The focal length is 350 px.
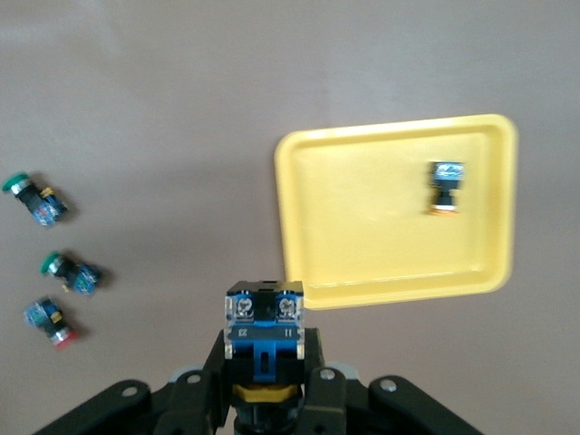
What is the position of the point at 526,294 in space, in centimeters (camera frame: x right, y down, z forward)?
(37.8, 12.3, 56.2)

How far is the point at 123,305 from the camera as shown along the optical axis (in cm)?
56.1

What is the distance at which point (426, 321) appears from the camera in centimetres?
57.1

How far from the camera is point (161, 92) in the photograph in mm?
489

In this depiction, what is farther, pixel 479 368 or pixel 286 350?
pixel 479 368

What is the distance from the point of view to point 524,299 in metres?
0.564

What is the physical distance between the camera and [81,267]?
1.728 feet

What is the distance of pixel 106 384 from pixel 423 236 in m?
0.582

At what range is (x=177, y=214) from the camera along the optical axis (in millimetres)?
528

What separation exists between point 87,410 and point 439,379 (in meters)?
0.625

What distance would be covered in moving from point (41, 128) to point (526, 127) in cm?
69.9

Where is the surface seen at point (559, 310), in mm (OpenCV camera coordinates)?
(438, 150, 568)

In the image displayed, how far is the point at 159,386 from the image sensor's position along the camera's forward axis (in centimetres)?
59.4

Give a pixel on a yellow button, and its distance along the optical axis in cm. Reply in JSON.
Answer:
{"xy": [264, 317], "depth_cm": 14.0}

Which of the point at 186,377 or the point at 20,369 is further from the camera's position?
the point at 20,369

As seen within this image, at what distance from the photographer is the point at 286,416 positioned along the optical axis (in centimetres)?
13.8

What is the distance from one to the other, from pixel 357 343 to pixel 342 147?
32.1 centimetres

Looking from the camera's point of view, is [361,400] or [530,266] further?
[530,266]
